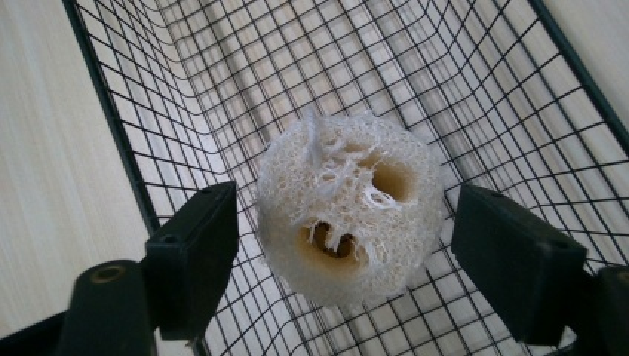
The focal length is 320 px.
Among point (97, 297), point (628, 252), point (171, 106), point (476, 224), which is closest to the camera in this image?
point (97, 297)

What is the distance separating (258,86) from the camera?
19.3 cm

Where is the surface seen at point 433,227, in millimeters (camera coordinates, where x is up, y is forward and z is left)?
(-14, 91, -34)

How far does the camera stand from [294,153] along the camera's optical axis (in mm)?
94

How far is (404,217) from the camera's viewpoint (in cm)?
9.8

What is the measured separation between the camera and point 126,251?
0.647ft

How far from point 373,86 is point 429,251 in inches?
4.41

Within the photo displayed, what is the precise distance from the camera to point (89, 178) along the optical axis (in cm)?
20.6

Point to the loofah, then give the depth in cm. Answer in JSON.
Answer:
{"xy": [349, 218], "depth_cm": 9.8}

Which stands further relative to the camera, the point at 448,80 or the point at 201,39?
the point at 201,39

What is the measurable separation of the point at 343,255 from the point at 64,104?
0.727 ft

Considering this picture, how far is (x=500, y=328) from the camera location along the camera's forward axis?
0.161m

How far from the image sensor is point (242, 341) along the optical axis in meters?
0.181

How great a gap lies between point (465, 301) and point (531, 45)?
0.463 ft

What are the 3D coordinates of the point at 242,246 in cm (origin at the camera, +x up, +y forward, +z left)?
(-4.0, 18.6, 4.1)

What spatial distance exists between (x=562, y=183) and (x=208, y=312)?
17.7 cm

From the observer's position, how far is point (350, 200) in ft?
0.320

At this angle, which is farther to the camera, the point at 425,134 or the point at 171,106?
the point at 171,106
